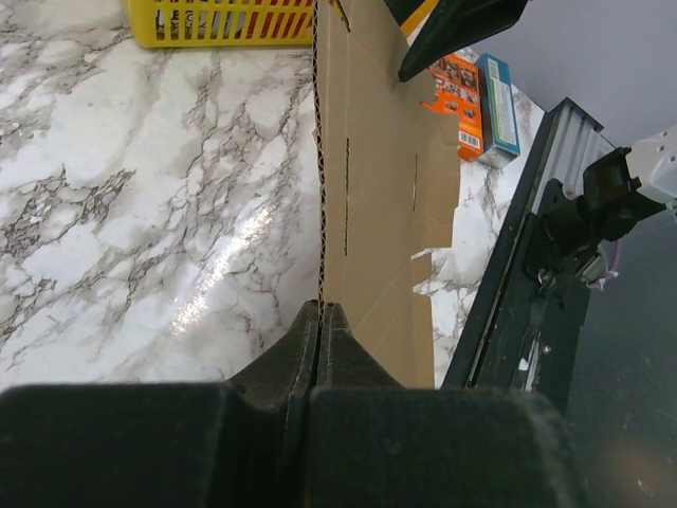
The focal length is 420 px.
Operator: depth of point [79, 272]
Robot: Looks like 34.0 centimetres.
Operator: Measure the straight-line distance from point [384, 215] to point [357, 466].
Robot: It's about 21.9 centimetres.
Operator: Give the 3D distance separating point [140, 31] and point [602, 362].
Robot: About 67.4 centimetres apart.
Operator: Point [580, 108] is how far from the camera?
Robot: About 75.9 centimetres.
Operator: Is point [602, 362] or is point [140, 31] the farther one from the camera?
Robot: Point [602, 362] is the more distant one.
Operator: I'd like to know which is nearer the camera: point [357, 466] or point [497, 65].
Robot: Point [357, 466] is nearer the lens.
